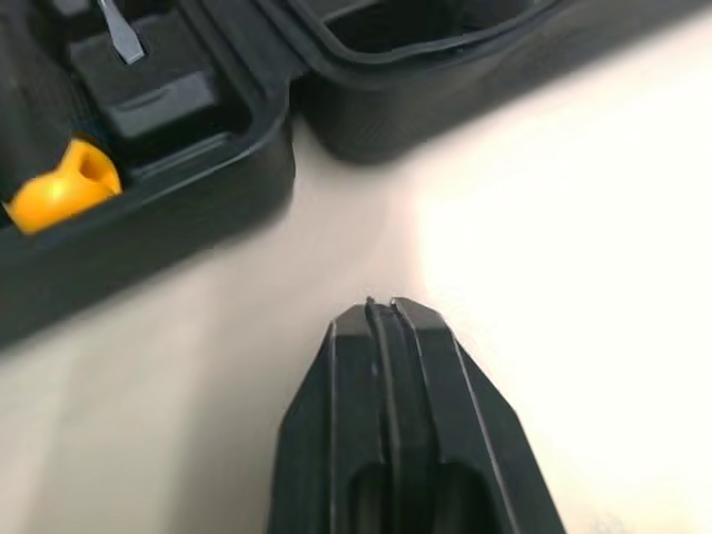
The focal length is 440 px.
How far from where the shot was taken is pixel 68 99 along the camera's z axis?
0.103m

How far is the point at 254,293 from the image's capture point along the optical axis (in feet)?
0.348

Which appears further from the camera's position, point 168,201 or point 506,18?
point 506,18

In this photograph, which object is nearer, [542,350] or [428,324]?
[428,324]

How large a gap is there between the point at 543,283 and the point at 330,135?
0.063m

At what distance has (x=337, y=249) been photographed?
0.362 feet

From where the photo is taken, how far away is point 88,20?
0.398 feet

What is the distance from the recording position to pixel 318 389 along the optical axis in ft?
0.215

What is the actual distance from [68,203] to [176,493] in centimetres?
6.2

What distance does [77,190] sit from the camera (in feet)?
0.291

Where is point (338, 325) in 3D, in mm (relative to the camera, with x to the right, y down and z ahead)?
(-3, 10, 77)

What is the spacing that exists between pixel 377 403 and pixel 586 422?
56mm

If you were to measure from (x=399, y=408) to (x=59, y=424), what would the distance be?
7.9cm

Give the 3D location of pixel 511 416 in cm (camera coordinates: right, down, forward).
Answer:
(2.3, 2.1, 6.2)

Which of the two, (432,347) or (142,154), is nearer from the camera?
(432,347)

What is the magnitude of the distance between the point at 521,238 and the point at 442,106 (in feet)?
0.125

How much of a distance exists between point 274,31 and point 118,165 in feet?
0.162

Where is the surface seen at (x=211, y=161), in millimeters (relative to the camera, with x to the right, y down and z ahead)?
(-28, -21, 86)

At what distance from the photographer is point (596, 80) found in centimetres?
12.7

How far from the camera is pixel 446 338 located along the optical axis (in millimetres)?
71

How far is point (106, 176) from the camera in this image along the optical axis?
0.097 metres
